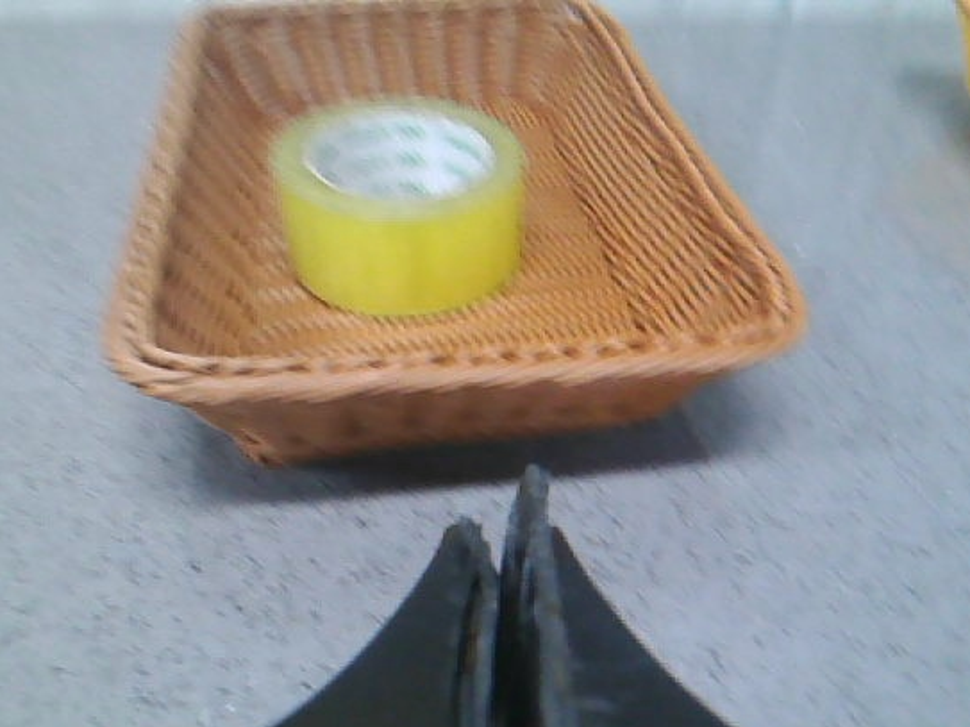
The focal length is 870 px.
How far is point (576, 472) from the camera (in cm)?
33.8
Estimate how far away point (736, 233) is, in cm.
34.7
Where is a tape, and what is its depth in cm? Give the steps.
Position in the image: (399, 204)
Endpoints: (281, 208), (522, 208)
Size in the image = 522 − 281 = 241 px
True size ≈ 10.3 cm
Distance = focal length × true size ÷ size in the image = 870 × 10.3 ÷ 241 = 37.2 cm
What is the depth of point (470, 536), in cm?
11.3
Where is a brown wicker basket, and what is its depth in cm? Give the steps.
Position in the image: (692, 268)
Endpoints: (125, 248), (721, 178)
Size in the image = √((721 − 125)² + (248 − 178)²) = 600 px
True size ≈ 24.3 cm
Distance = focal length × true size ÷ size in the image = 870 × 24.3 ÷ 600 = 35.2 cm
